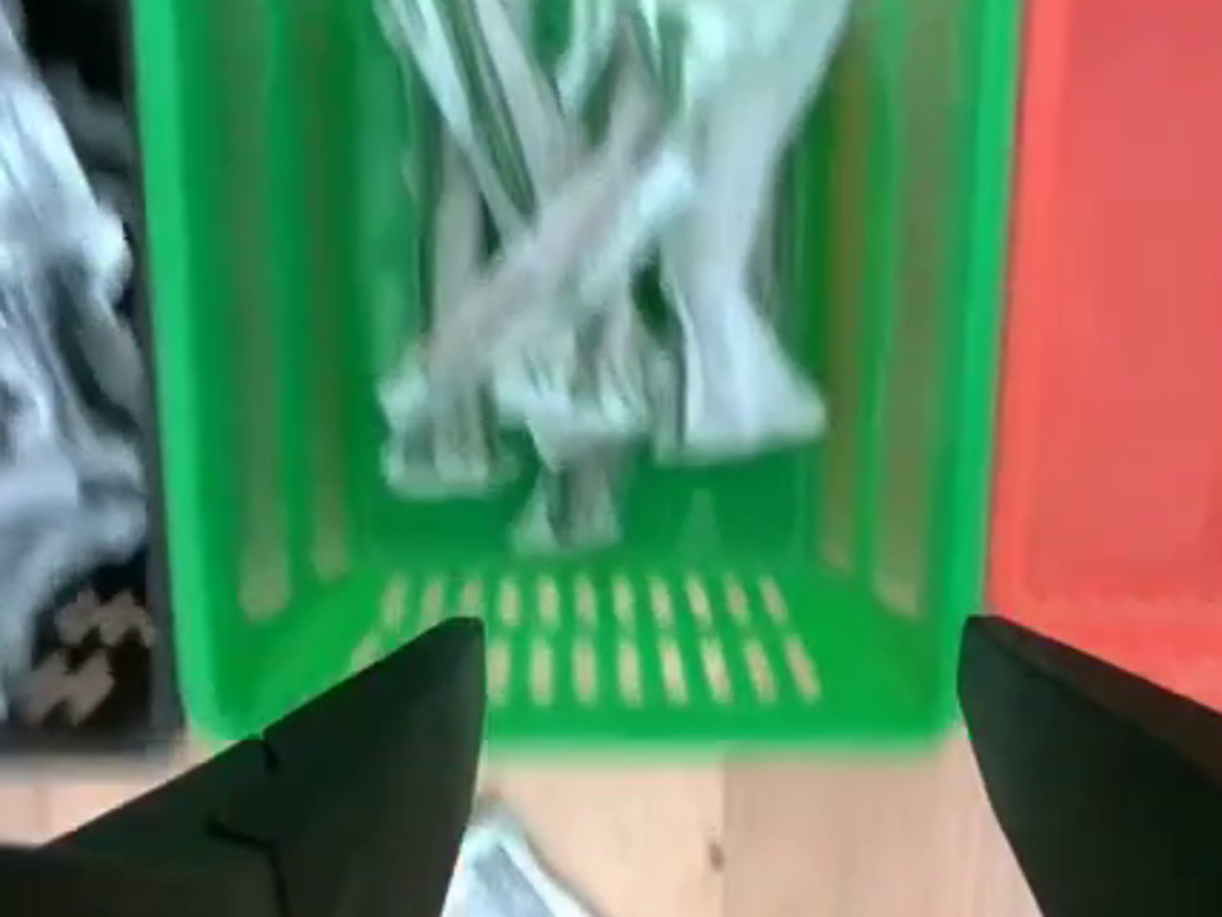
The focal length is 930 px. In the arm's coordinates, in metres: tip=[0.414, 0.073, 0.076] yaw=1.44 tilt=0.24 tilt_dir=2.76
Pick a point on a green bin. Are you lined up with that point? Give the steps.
Green bin: at (566, 364)
Where the gripper would land: (666, 545)
Gap right in the image ≈ -0.019 m
Gap up in the image ≈ 0.034 m
Image right, in the arm's axes = (cos(yaw), sin(yaw)) = (cos(1.44), sin(1.44)) = (0.130, 0.991)
Image up, in the arm's axes = (-sin(yaw), cos(yaw)) = (-0.991, 0.130)
Move = gap right × image right + gap up × image up = -0.019 × (0.130, 0.991) + 0.034 × (-0.991, 0.130) = (-0.036, -0.014) m
Target = tip + move = (0.414, 0.073) + (-0.036, -0.014) = (0.378, 0.059) m
Length of the move = √((-0.036)² + (-0.014)²) = 0.039 m
Lined up (within 0.02 m)? 0.039 ≥ 0.02, so no
